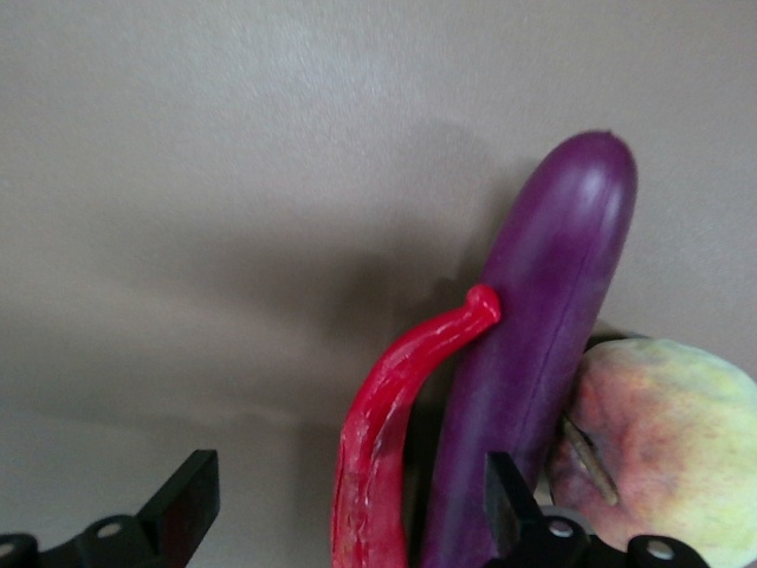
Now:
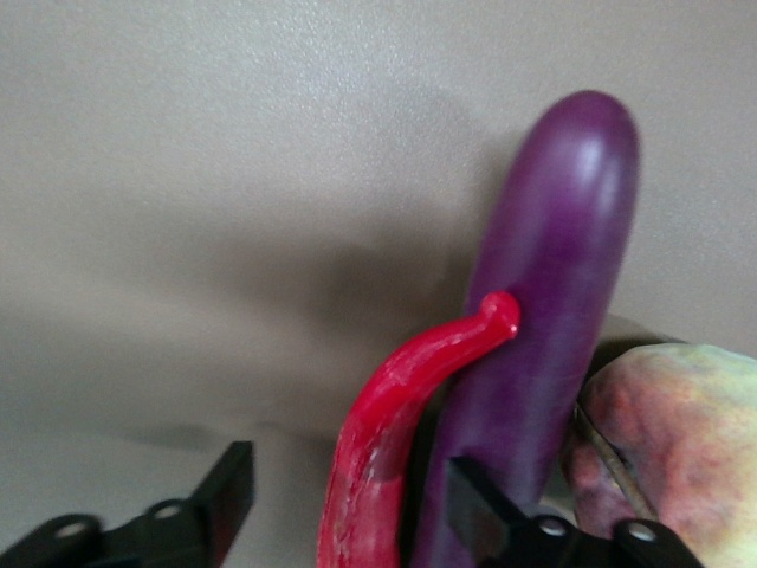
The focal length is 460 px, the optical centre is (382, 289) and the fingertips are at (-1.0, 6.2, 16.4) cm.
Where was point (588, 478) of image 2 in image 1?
[560, 461]
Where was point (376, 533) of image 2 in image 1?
[386, 515]
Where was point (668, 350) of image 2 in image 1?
[628, 345]
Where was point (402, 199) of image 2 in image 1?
[390, 215]
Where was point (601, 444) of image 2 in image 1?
[570, 429]
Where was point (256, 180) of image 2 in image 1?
[256, 199]
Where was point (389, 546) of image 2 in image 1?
[397, 525]
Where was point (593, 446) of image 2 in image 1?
[563, 432]
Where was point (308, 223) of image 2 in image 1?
[303, 236]
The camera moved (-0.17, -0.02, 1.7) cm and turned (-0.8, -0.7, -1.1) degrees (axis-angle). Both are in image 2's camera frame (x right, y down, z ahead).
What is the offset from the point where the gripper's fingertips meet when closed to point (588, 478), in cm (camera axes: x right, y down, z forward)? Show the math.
Same point in image 1: (560, 461)
Lens distortion: small
Corrected for the turn = (560, 461) rotated by (0.8, 0.7, 1.1) degrees = (562, 458)
Disparity in x = 562 - 588 = -26 px
Pixels from centre = 562 - 382 = 180 px
Depth = (focal length * move right - pixels from centre * move ahead) / disparity = (460 * (-0.17) - 180 * 1.7) / (-26) = (-78.2 - 306) / (-26) = -384.2 / (-26) = 14.8 cm
Right of the camera = (x - centre x) * depth / focal length = (588 - 382) * 14.8 / 460 = 6.6 cm
Down from the camera = (y - centre y) * depth / focal length = (478 - 289) * 14.8 / 460 = 6.1 cm
From the fingertips = (right, down, depth) - fingertips = (6.6, 6.1, 14.8) - (-1.0, 6.2, 16.4) = (7.6, -0.1, -1.6) cm
Between the fingers? no
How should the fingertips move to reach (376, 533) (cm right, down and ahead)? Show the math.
Same point in image 1: (386, 515)
Lens distortion: small
Corrected for the turn = (386, 515) rotated by (0.8, 0.7, 1.1) degrees = (387, 507)
Disparity in y = 507 - 533 = -26 px
Pixels from centre = 507 - 289 = 218 px
Depth = (focal length * move down - pixels from centre * move ahead) / disparity = (460 * (-0.02) - 218 * 1.7) / (-26) = (-9.2 - 370.6) / (-26) = -379.8 / (-26) = 14.6 cm
Right of the camera = (x - centre x) * depth / focal length = (376 - 382) * 14.6 / 460 = -0.2 cm
Down from the camera = (y - centre y) * depth / focal length = (533 - 289) * 14.6 / 460 = 7.7 cm
From the fingertips = (right, down, depth) - fingertips = (-0.2, 7.7, 14.6) - (-1.0, 6.2, 16.4) = (0.8, 1.5, -1.8) cm
Between the fingers? maybe
